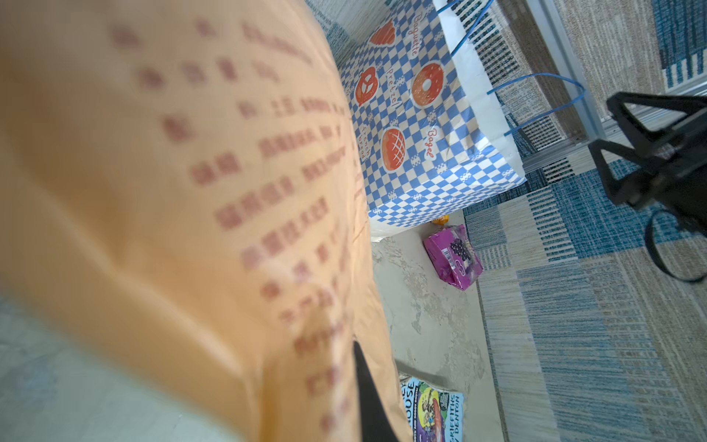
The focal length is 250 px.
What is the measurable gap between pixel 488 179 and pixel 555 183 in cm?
62.6

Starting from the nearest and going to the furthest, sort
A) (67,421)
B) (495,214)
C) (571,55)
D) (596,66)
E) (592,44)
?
(67,421), (571,55), (592,44), (596,66), (495,214)

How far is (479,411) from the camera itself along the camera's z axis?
567mm

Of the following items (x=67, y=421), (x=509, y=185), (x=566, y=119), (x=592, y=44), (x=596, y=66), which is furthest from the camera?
(x=566, y=119)

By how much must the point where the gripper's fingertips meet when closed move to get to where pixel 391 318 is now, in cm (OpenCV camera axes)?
(10.0, 13.9, 38.4)

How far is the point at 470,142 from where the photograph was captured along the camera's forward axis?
25.3cm

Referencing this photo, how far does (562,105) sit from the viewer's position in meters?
0.62

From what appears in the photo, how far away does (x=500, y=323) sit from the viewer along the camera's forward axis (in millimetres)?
718

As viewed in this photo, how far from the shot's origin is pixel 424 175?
292mm

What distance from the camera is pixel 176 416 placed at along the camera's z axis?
0.803 ft

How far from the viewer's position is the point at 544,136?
0.71 m

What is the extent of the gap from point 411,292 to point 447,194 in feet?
0.97

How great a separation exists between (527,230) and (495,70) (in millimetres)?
444

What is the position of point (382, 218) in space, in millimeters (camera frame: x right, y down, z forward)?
(63, 7, 371)

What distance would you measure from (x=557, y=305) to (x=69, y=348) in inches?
35.52

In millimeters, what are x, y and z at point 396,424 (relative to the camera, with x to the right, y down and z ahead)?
(19, 64, 80)

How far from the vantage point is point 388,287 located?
0.50 metres

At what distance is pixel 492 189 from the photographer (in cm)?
32.8

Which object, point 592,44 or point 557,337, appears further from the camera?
point 557,337

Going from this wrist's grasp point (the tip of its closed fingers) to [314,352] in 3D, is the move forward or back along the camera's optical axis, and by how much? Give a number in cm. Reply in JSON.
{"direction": "back", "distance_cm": 3.2}

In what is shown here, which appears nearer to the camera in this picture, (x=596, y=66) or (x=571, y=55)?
(x=571, y=55)

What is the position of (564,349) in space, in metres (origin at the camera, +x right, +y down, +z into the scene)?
(0.544, 0.307, 0.594)

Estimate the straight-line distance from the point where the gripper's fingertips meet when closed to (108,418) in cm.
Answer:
26.5

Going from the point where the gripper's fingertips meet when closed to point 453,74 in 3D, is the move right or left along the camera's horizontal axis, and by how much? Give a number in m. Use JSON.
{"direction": "right", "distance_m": 0.121}

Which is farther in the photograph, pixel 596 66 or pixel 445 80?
pixel 596 66

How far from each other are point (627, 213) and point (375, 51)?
2.313 feet

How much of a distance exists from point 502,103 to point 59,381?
0.89 metres
